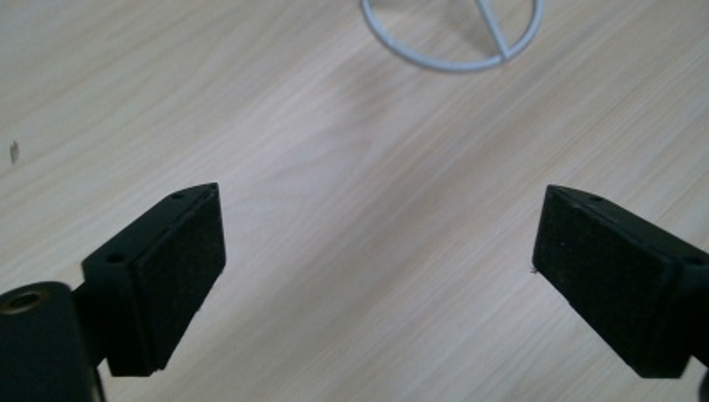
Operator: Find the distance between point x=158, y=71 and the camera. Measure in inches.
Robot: 10.1in.
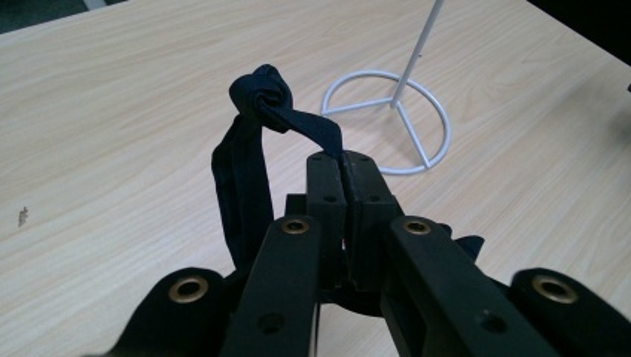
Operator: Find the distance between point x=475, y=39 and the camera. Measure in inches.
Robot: 17.3in.
